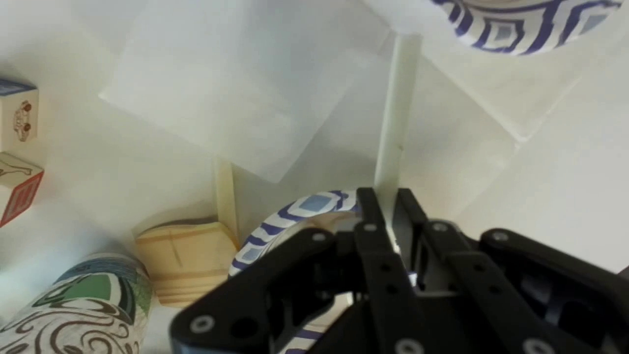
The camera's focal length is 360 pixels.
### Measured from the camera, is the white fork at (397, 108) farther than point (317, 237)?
Yes.

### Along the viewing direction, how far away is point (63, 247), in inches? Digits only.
9.5

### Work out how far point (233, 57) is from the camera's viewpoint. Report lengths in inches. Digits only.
8.3

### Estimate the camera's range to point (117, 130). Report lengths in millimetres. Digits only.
219

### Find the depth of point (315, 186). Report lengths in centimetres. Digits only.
24.7

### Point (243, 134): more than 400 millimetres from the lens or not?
No.

